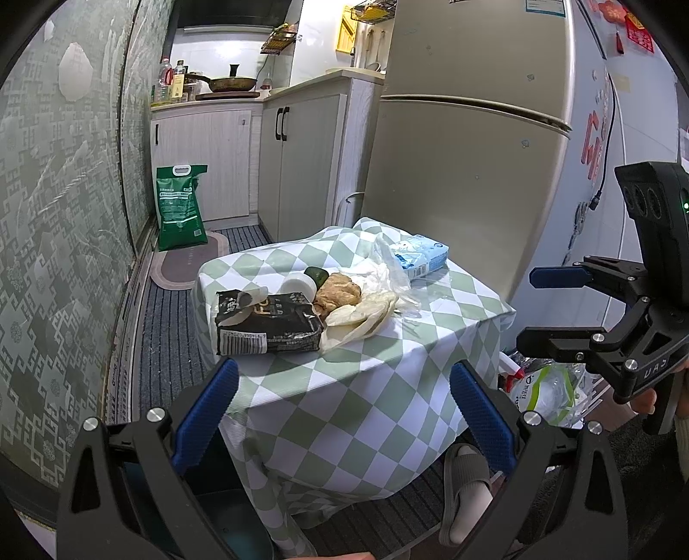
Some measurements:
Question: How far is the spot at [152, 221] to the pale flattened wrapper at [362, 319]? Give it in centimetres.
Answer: Just about 139.2cm.

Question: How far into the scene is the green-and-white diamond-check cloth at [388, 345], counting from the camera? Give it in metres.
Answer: I'd say 0.189m.

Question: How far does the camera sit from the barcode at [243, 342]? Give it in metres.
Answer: Estimated at 0.152m.

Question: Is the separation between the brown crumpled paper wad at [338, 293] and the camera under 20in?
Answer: yes

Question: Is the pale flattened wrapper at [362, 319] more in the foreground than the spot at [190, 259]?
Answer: yes

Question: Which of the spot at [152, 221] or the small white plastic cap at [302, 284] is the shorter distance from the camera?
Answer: The small white plastic cap at [302, 284] is closest.

